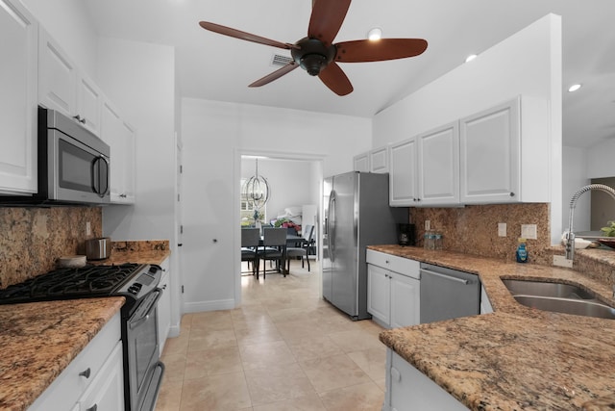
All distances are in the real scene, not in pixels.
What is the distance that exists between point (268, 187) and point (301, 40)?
7.06 meters

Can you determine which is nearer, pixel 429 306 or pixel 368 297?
pixel 429 306

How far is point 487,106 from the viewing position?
2768 millimetres

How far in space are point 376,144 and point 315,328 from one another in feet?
9.24

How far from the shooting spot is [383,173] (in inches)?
140

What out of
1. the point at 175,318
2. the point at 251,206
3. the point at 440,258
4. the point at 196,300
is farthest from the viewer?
the point at 251,206

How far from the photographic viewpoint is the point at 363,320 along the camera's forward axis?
3.43 metres

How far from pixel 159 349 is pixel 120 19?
9.38ft

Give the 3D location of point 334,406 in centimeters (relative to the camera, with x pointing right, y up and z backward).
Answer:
(18, -134, -194)

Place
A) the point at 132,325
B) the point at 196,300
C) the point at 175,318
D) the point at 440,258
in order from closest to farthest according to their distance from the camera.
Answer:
the point at 132,325
the point at 440,258
the point at 175,318
the point at 196,300

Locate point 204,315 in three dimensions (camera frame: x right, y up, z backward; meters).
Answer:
(-1.28, -1.35, -3.59)

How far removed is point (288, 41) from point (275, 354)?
3.01m

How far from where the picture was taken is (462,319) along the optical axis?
1.07 m

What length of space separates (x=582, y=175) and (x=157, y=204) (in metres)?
7.16

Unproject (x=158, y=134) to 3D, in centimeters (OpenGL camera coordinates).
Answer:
(-148, 70, -288)

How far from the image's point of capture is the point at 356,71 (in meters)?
3.51

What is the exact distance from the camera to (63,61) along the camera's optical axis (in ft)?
4.77

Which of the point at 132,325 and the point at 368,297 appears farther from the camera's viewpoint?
the point at 368,297

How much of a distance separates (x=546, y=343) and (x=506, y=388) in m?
0.36

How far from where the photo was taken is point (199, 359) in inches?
101

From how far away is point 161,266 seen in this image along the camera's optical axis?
8.08 ft

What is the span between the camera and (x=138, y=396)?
5.02 ft
